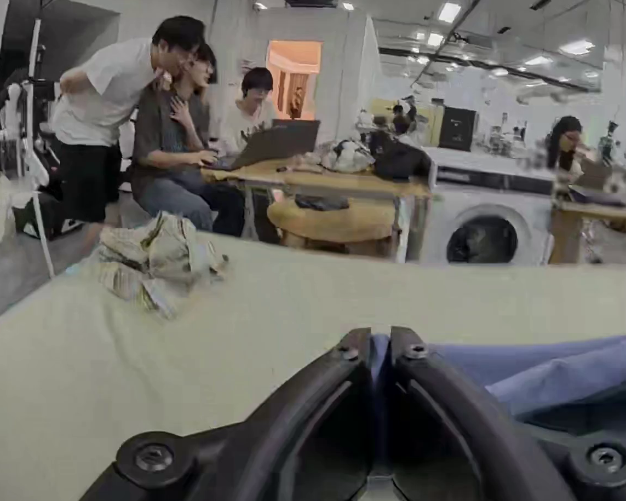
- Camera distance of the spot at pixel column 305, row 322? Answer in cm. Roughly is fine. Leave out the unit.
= 68
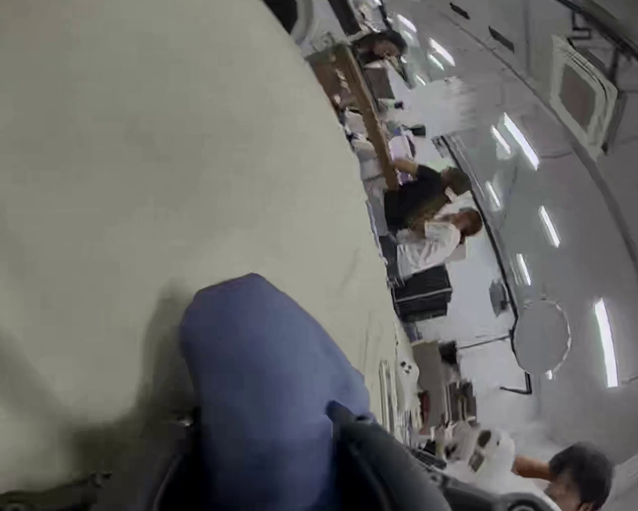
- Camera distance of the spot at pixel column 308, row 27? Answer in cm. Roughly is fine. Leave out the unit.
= 99
